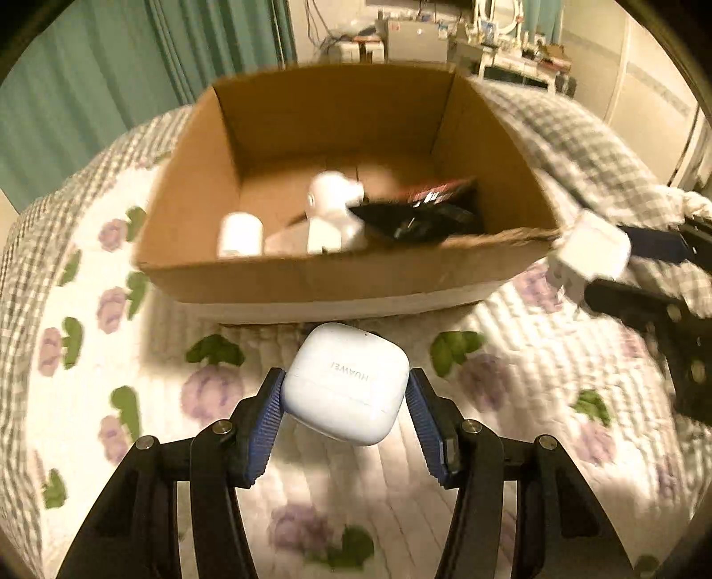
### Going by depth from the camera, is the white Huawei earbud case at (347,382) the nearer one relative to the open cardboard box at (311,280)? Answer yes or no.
Yes

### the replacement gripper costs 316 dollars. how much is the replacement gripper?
it costs 316 dollars.

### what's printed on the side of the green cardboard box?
the cardboard box is brown, not green

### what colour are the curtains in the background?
they're a teal green.

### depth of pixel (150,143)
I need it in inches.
About 11.9 inches

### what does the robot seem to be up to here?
it seems to be moving small items into or out of a box.

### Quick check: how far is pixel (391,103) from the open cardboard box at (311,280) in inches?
About 8.0 inches

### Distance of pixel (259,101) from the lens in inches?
About 7.3 inches

